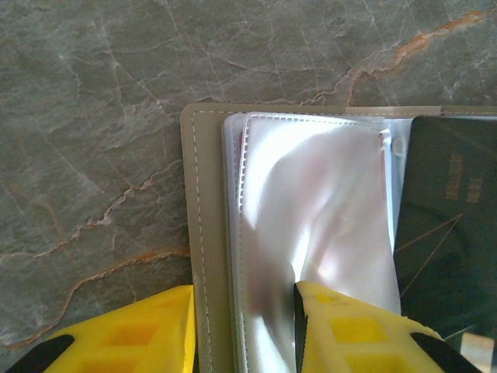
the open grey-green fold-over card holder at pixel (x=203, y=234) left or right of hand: Left
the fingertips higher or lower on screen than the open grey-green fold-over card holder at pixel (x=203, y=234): Lower
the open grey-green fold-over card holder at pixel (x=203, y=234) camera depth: 0.095 m
